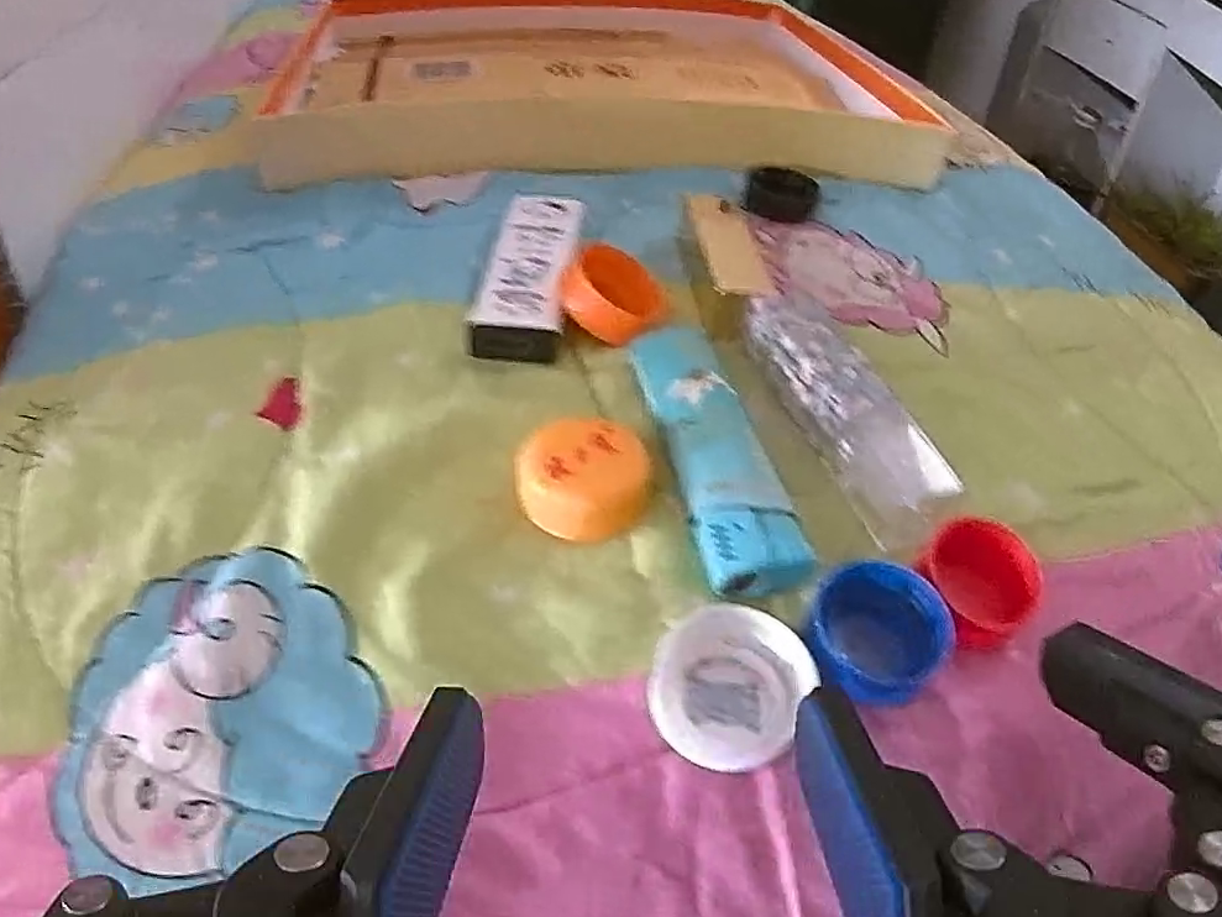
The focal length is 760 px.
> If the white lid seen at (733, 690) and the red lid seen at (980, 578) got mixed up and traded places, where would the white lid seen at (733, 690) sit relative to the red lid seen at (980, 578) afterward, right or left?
right
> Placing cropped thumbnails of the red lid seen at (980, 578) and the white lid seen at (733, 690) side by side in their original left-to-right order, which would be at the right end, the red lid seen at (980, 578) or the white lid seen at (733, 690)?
the red lid
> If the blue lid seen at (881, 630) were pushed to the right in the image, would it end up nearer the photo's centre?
no
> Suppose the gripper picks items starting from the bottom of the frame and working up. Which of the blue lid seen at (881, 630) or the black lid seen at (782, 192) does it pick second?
the black lid
